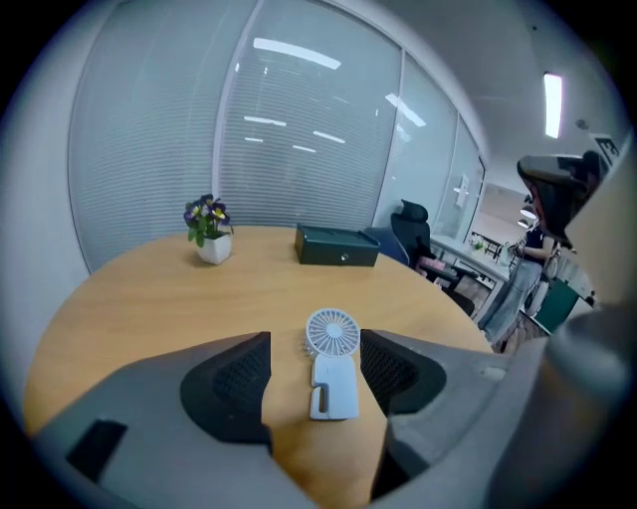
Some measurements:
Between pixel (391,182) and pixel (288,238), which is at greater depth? Pixel (391,182)
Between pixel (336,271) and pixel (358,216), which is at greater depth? Pixel (358,216)
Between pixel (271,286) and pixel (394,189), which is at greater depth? Pixel (394,189)
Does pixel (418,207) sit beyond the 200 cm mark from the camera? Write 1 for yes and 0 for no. 0
